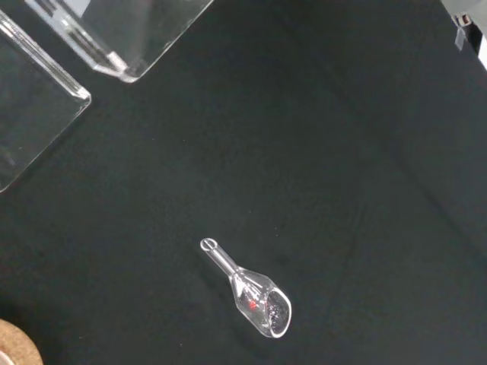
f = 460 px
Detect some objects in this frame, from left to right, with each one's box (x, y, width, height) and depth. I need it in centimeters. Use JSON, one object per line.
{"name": "clear glass weighing funnel", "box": [0, 11, 91, 181], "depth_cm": 32.2}
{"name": "round cork ring", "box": [0, 319, 43, 46], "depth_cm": 25.6}
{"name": "clear glass weighing funnel", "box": [200, 238, 92, 100], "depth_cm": 39.1}

